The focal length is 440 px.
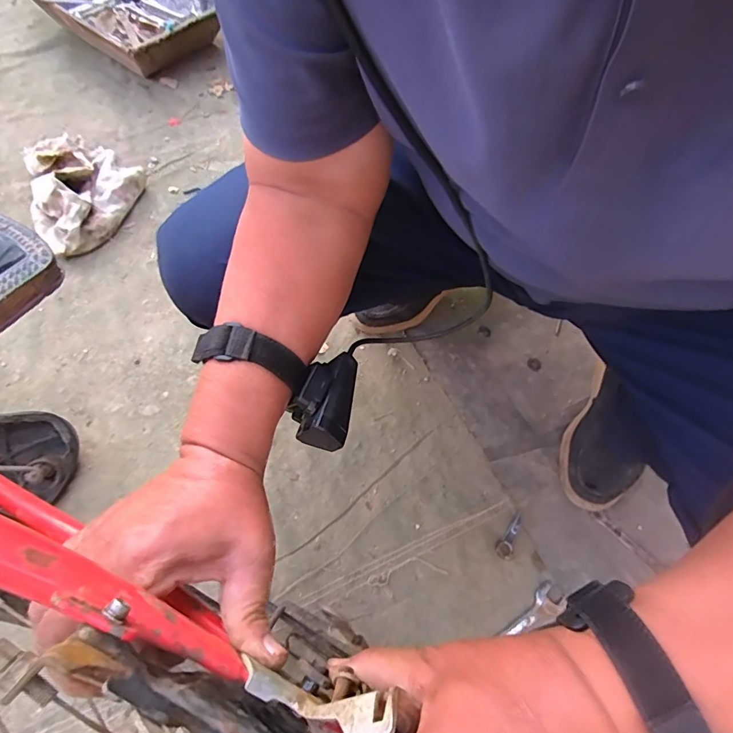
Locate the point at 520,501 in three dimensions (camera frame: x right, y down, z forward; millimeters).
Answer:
(207, 181, 592)

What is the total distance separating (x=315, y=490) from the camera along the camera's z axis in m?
0.593

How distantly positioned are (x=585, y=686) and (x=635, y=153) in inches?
8.49

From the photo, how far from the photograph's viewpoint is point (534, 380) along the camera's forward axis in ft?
2.253

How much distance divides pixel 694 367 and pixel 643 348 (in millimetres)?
40

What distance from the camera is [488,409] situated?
65.6 cm

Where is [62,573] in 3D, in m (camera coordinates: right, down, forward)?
(-0.129, 0.088, 0.187)

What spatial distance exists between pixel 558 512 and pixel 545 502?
0.020 meters

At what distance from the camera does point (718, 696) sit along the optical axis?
6.67 inches

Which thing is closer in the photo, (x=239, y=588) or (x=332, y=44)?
(x=332, y=44)

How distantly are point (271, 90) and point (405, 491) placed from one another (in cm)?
49.7

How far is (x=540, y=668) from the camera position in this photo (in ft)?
0.628

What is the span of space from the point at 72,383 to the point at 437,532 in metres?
0.564

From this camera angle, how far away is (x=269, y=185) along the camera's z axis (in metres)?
0.293

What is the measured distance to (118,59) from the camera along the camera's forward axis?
3.218ft

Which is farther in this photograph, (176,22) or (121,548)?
(176,22)

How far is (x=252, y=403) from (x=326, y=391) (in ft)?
0.178

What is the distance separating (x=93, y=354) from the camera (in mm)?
673

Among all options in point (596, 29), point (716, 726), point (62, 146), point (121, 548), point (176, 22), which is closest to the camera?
point (596, 29)

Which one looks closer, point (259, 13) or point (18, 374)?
point (259, 13)

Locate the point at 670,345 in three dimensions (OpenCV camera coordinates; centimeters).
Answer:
(23.2, -1.6, 33.5)

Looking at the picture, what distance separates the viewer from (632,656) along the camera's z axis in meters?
0.184

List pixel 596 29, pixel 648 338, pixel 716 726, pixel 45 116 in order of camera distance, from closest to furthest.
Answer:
pixel 596 29, pixel 716 726, pixel 648 338, pixel 45 116
